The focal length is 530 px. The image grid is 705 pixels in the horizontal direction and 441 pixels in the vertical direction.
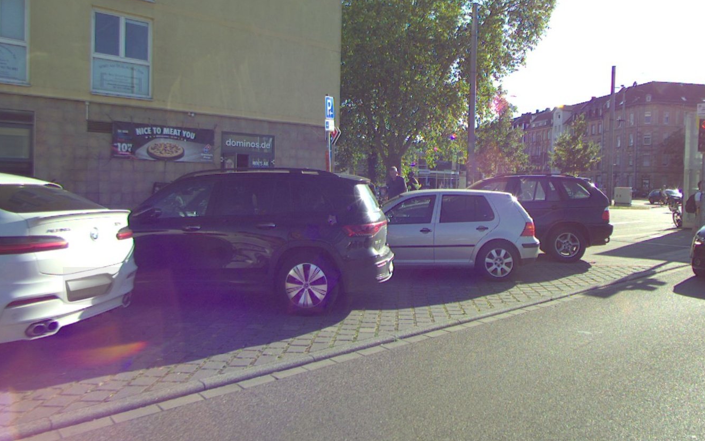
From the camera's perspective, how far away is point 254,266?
6.16 m

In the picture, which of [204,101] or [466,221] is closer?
[466,221]

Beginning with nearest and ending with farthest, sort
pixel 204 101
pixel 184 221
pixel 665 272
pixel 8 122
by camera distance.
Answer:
1. pixel 184 221
2. pixel 665 272
3. pixel 8 122
4. pixel 204 101

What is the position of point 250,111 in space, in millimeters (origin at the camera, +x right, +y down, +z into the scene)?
(-3303, -3412, 17068)

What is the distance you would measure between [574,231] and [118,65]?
41.0 feet

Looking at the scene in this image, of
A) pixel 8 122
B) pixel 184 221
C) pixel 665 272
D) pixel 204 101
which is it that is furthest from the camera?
pixel 204 101

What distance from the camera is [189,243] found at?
21.4 feet

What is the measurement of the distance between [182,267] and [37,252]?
224cm

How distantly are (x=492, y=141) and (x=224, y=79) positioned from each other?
16.9m

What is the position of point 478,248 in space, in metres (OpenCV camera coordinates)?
(2.00, 0.43, 8.39)

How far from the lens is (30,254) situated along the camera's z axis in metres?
4.01

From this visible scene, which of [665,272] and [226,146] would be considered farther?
[226,146]

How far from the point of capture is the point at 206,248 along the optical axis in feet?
21.8

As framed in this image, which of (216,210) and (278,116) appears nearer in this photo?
(216,210)

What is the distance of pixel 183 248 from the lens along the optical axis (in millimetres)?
6697

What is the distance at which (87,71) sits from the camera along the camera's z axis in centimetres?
1395

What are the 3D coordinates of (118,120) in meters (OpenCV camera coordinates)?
(-6.45, -2.66, 14.58)

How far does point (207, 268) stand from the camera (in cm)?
632

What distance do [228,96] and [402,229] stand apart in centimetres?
1012

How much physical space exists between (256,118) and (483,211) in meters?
10.6

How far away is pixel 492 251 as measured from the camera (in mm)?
8598

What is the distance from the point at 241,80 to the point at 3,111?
6477 millimetres

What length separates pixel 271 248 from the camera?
6.28 m
